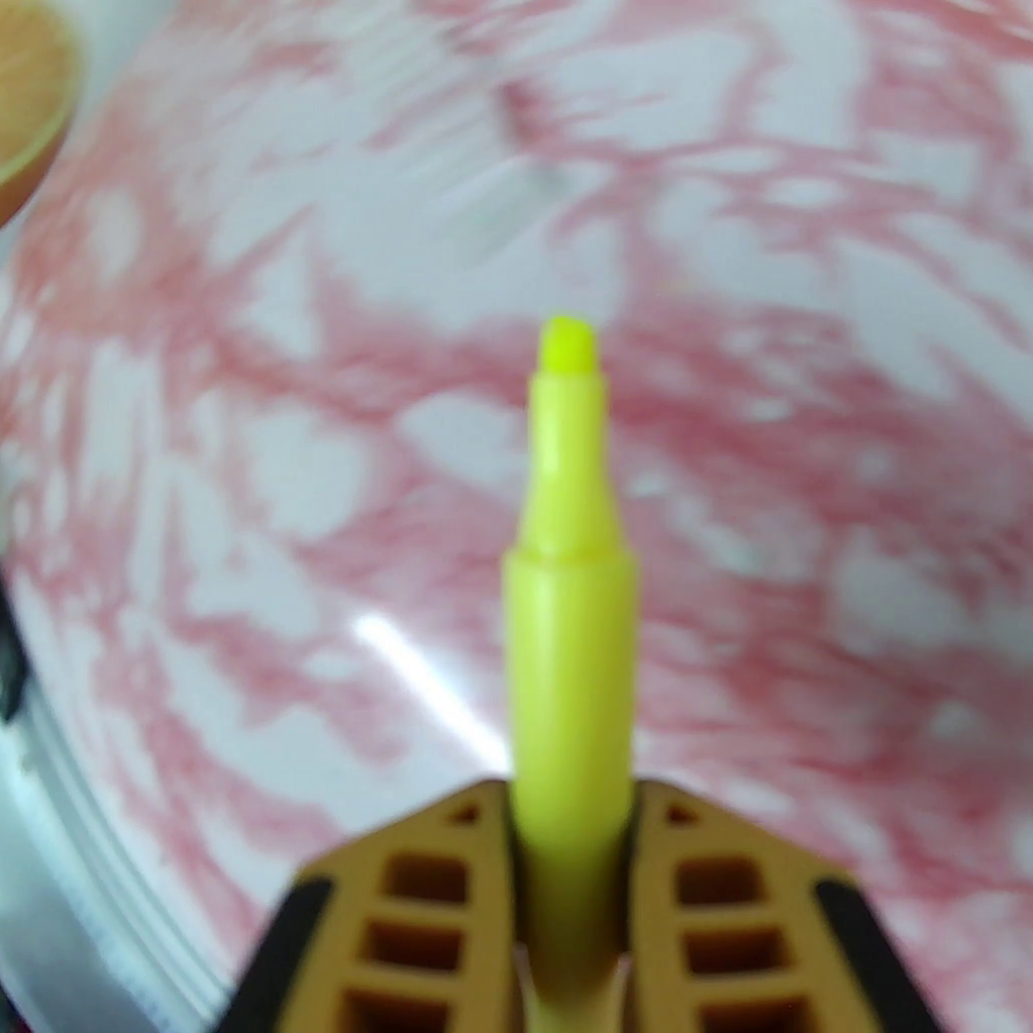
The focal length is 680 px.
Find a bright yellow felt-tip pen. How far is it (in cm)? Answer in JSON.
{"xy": [567, 567], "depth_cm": 7.3}
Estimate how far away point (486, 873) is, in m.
0.066
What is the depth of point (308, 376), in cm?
21.3
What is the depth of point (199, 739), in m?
0.213
